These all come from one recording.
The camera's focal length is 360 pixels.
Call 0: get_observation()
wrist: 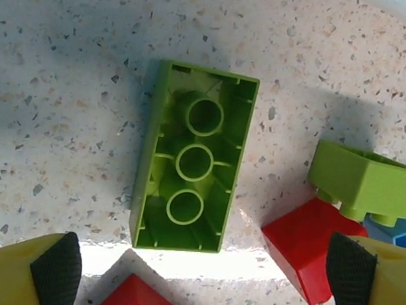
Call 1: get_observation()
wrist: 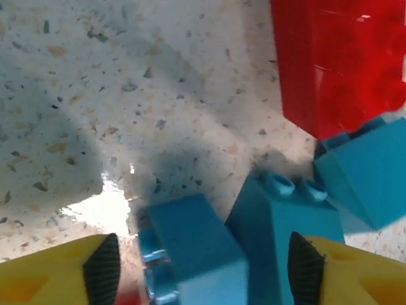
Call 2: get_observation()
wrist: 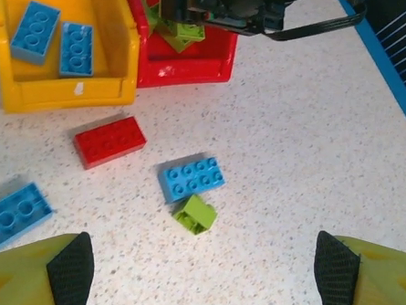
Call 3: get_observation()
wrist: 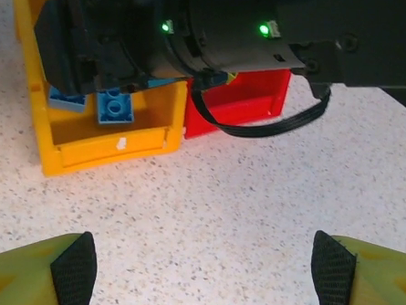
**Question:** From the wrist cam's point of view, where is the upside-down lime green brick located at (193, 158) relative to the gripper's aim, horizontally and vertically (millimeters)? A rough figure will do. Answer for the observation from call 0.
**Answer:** Approximately 4 millimeters to the left and 5 millimeters up.

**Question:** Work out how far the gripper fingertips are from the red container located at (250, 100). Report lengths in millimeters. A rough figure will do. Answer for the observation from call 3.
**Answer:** The red container located at (250, 100) is 283 millimeters away.

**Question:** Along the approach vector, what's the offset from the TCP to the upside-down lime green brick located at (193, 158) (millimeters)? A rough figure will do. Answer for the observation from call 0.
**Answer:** About 38 millimeters.

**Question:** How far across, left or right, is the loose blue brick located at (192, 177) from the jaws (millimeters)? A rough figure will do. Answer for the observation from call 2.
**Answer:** Should be 13 millimeters to the left.

